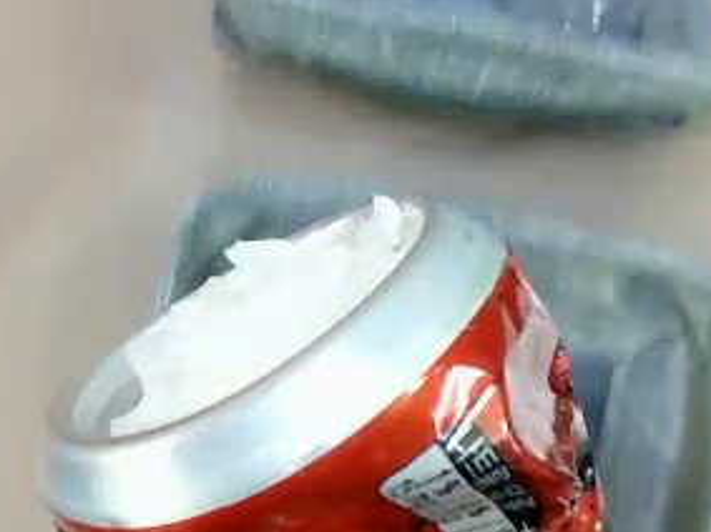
Q: I need the depth offset of the surface at (69,272) relative to the surface at (222,372), please.
A: 31.7 centimetres
Q: I need the depth offset of the surface at (64,41) relative to the surface at (543,483), please.
A: 31.9 centimetres
Q: What distance separates the surface at (388,129) from the camera?
A: 40.2 centimetres
